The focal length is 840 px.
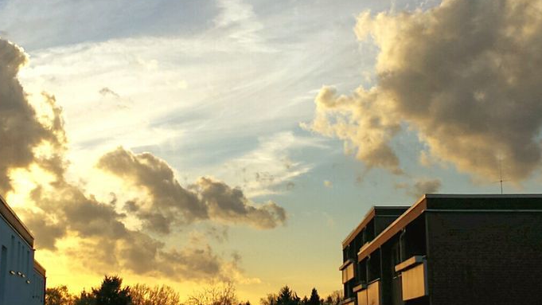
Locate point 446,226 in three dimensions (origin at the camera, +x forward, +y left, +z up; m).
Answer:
(31.90, -6.53, -2.74)

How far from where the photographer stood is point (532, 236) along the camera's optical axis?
32.1 metres

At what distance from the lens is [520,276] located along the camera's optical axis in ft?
105

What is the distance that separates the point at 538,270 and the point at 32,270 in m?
30.0

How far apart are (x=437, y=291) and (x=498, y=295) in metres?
2.24

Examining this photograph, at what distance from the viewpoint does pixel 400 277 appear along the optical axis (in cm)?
4049

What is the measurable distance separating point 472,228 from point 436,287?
102 inches

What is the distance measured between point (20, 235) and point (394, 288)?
1871cm

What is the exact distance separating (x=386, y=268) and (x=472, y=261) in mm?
13188

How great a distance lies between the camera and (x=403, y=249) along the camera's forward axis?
38.1m

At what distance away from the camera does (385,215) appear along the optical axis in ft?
169

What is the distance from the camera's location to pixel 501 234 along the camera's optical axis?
32.1 m

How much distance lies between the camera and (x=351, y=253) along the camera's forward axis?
6285cm

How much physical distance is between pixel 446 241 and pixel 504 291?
2722 mm

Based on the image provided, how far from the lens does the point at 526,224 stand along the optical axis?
32192mm

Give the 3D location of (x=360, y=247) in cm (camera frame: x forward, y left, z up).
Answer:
(5761, -603, -636)

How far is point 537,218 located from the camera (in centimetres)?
3223

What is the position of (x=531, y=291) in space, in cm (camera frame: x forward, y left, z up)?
(3181, -955, -510)
